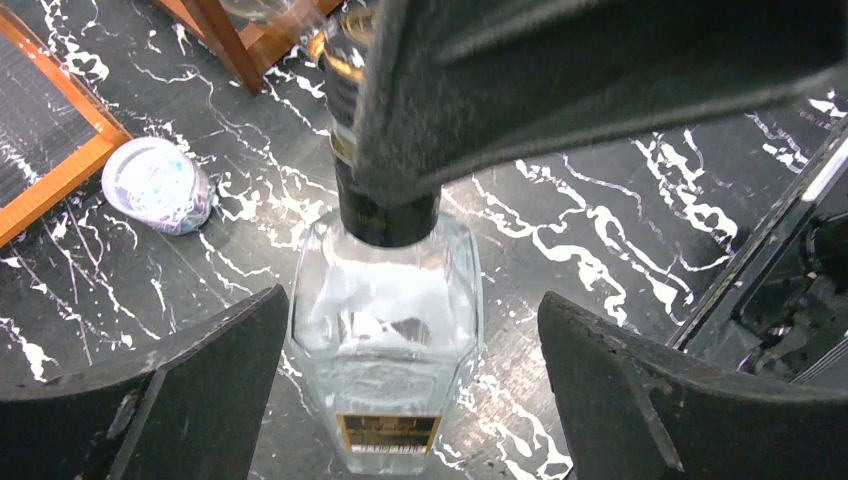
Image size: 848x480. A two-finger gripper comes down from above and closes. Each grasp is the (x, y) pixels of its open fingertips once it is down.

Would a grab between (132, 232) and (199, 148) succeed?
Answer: Yes

